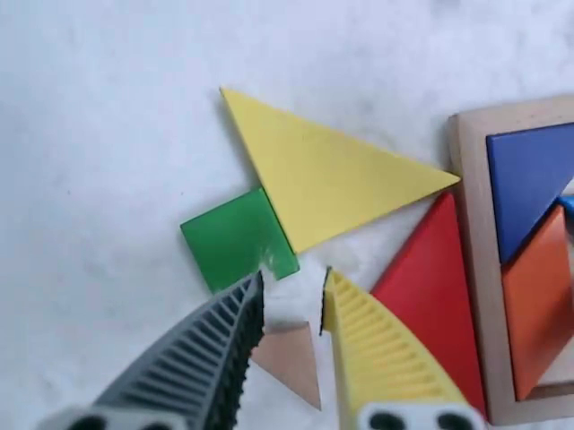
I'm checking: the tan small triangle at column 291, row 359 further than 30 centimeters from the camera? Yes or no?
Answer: no
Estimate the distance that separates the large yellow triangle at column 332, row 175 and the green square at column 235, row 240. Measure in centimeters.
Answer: 4.5 centimeters or so.
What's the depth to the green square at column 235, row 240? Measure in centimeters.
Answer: 15.7 centimeters or so.
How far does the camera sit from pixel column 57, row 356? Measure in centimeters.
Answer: Roughly 17.0 centimeters.
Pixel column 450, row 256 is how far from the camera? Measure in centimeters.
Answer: I'd say 15.5 centimeters.
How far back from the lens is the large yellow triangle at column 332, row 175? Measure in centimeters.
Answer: Maybe 15.6 centimeters.
